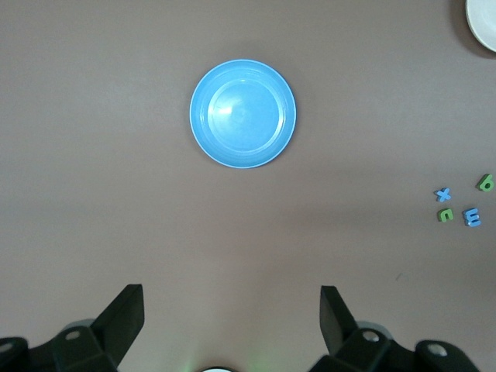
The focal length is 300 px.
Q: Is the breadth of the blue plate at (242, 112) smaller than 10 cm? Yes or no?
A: No.
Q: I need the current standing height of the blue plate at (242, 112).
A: Approx. 2.1 cm.
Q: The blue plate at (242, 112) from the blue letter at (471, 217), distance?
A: Approx. 51.2 cm.
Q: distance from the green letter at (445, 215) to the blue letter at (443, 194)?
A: Approx. 4.3 cm.
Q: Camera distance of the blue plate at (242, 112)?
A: Approx. 57.9 cm.
